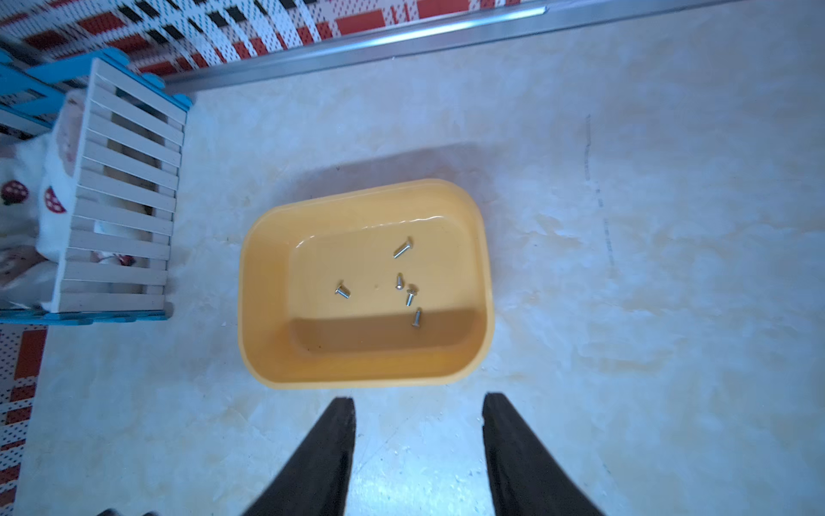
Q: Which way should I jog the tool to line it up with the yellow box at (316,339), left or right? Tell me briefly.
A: For the yellow box, it's left.
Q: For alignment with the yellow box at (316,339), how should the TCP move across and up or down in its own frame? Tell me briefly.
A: It's 4.5 inches left and 5.6 inches down.
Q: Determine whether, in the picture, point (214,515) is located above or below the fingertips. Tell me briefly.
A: Point (214,515) appears below the fingertips in the picture.
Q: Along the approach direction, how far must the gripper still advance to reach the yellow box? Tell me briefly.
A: About 7.6 inches, forward only.
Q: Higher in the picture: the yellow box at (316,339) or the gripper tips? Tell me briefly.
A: The yellow box at (316,339) is higher in the picture.
